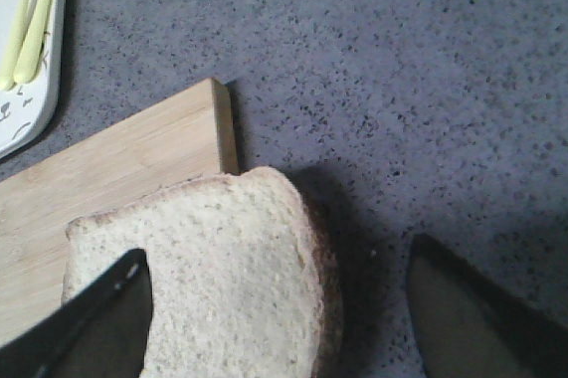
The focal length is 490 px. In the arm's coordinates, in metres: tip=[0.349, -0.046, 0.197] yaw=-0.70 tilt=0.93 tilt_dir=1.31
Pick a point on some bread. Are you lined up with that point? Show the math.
Bread: at (244, 273)
Going straight down, the gripper lands at: (404, 316)
Error right in the image ≈ -0.050 m
Error up in the image ≈ 0.016 m
Image right, in the arm's axes = (cos(yaw), sin(yaw)) = (cos(-0.70), sin(-0.70)) = (0.765, -0.644)
Image up, in the arm's axes = (-sin(yaw), cos(yaw)) = (0.644, 0.765)
Move = error right × image right + error up × image up = -0.050 × (0.765, -0.644) + 0.016 × (0.644, 0.765) = (-0.028, 0.044) m
New position = tip + move = (0.349, -0.046) + (-0.028, 0.044) = (0.321, -0.002) m
Length of the move = √((-0.028)² + 0.044²) = 0.052 m
Lined up (within 0.02 m)? 0.052 ≥ 0.02, so no
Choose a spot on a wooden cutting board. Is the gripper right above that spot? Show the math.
Wooden cutting board: at (12, 241)
Going straight down, the gripper lands at: (404, 316)
Error right in the image ≈ -0.231 m
Error up in the image ≈ 0.059 m
Image right, in the arm's axes = (cos(yaw), sin(yaw)) = (cos(-0.70), sin(-0.70)) = (0.765, -0.644)
Image up, in the arm's axes = (-sin(yaw), cos(yaw)) = (0.644, 0.765)
Move = error right × image right + error up × image up = -0.231 × (0.765, -0.644) + 0.059 × (0.644, 0.765) = (-0.139, 0.194) m
New position = tip + move = (0.349, -0.046) + (-0.139, 0.194) = (0.210, 0.148) m
Length of the move = √((-0.139)² + 0.194²) = 0.239 m
Lined up (within 0.02 m)? 0.239 ≥ 0.02, so no
